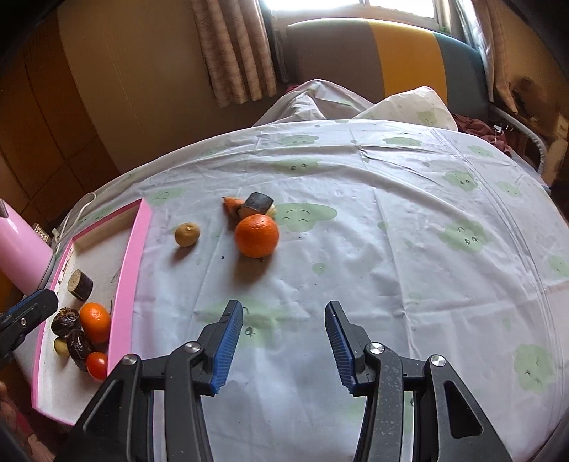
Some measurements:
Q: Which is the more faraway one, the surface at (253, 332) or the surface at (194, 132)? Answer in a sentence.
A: Given the surface at (253, 332) and the surface at (194, 132), the farther one from the lens is the surface at (194, 132).
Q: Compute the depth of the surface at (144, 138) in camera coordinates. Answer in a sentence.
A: From the viewpoint of this photo, the surface at (144, 138) is 1148 mm away.
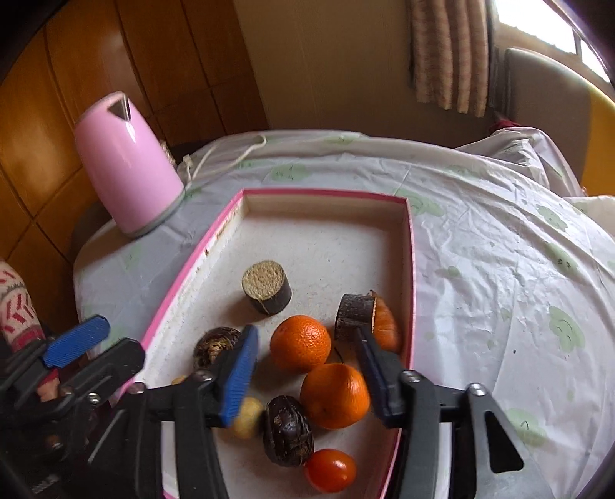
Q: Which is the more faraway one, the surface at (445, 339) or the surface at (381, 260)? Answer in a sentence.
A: Given the surface at (445, 339) and the surface at (381, 260), the farther one from the lens is the surface at (381, 260).
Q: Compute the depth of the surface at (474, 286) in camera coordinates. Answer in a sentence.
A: From the viewpoint of this photo, the surface at (474, 286) is 174 mm away.
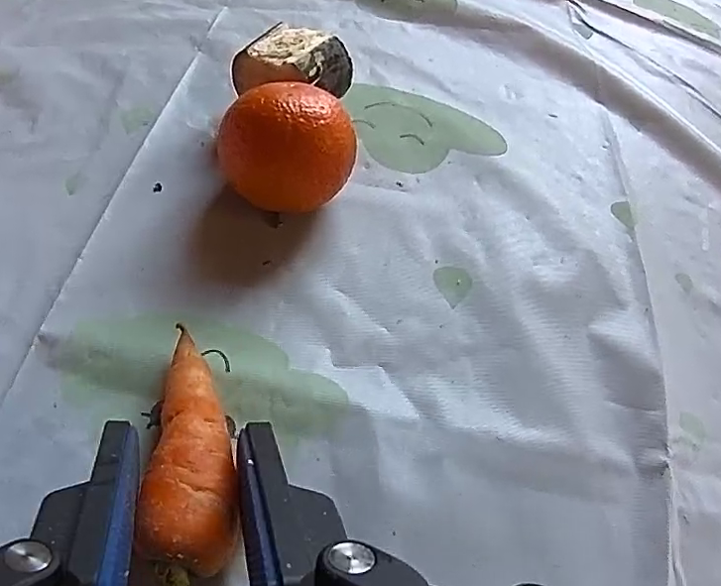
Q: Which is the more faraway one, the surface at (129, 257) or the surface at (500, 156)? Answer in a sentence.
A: Given the surface at (129, 257) and the surface at (500, 156), the farther one from the lens is the surface at (500, 156).
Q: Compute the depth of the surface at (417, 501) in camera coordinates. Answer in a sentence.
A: From the viewpoint of this photo, the surface at (417, 501) is 132 mm away.
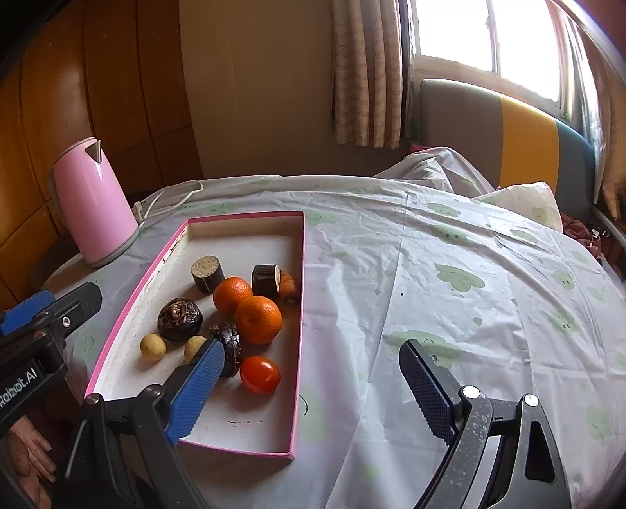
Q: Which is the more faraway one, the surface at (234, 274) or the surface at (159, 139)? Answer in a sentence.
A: Given the surface at (234, 274) and the surface at (159, 139), the farther one from the lens is the surface at (159, 139).
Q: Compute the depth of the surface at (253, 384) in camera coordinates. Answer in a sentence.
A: From the viewpoint of this photo, the surface at (253, 384) is 156 mm away.
